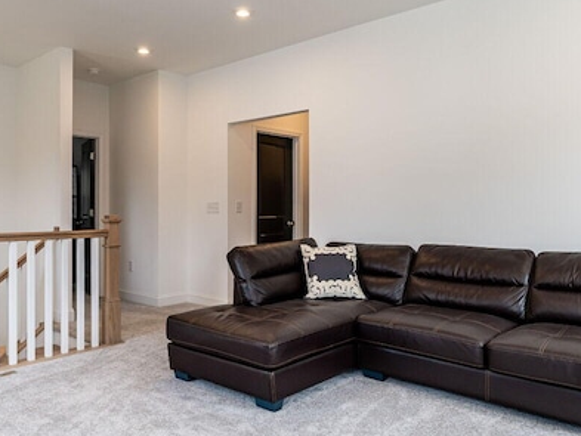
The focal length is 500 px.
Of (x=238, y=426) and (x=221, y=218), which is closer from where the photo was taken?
(x=238, y=426)

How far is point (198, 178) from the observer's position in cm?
583

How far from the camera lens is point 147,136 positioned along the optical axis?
19.0 ft

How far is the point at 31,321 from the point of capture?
3655 millimetres

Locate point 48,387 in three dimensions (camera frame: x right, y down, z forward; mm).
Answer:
(-1508, 1052, 3127)

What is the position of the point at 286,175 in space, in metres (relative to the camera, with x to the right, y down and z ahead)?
(-0.06, -0.55, 6.35)

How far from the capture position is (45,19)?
4130 millimetres

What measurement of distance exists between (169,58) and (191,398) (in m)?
3.63

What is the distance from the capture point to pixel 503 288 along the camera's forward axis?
3307 millimetres

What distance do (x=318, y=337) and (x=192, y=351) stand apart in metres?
0.79

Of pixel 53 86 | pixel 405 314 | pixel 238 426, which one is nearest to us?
pixel 238 426

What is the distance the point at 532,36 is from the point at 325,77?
70.2 inches

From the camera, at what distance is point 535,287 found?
3205 mm

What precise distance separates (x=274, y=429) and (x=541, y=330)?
156 cm

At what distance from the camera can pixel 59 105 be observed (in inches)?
194

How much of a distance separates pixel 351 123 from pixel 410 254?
135cm

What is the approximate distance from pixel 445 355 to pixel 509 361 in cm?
35

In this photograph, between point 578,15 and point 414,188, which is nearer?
point 578,15

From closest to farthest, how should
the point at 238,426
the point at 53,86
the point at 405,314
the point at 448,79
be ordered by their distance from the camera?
the point at 238,426, the point at 405,314, the point at 448,79, the point at 53,86

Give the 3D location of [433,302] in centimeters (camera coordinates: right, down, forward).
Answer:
(98, 57, 353)

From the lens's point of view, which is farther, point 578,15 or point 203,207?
point 203,207

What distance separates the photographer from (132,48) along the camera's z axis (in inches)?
193

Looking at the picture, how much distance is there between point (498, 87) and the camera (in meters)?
3.68
